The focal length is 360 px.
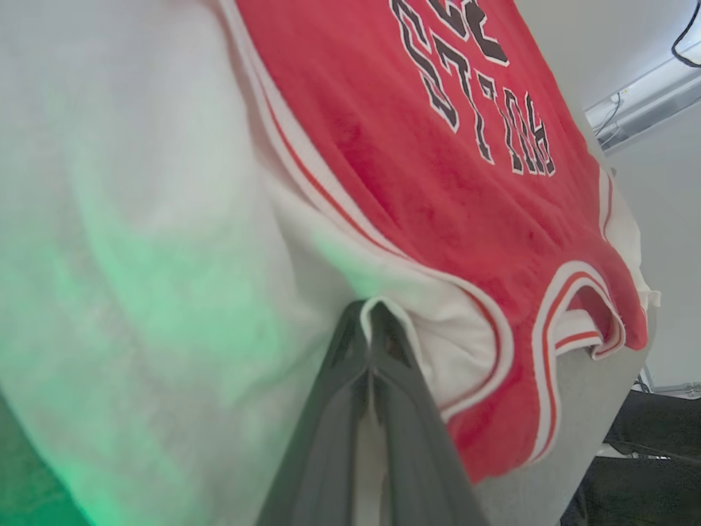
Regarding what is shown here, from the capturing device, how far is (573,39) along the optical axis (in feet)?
2.862

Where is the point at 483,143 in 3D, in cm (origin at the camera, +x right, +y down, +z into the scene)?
(7.0, -6.3, 18.5)

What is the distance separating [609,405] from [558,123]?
222 millimetres

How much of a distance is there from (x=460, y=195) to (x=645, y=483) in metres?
0.640

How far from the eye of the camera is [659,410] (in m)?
0.702

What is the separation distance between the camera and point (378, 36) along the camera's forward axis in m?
0.151

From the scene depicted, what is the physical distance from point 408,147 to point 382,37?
0.053 m

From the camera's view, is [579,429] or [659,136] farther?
[659,136]

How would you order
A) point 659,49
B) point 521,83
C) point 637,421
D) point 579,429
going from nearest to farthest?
point 579,429 → point 521,83 → point 637,421 → point 659,49

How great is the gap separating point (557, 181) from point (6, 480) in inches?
11.35

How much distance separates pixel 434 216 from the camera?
13.6 cm

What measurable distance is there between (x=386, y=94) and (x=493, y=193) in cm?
6.6

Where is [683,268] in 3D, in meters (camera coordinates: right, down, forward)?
(1.188, 0.017, 1.167)

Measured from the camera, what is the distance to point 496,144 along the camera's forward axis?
0.645 ft

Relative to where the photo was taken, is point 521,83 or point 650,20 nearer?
point 521,83

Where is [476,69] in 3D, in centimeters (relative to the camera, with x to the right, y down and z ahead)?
(7.4, -11.4, 20.8)

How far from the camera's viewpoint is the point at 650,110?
1260 mm

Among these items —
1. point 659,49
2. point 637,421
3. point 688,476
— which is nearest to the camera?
point 688,476

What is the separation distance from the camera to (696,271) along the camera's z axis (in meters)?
1.139

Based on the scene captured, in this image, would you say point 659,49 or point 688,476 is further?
point 659,49

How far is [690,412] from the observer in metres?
0.647

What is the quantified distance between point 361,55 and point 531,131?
159 millimetres

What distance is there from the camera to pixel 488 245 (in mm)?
151
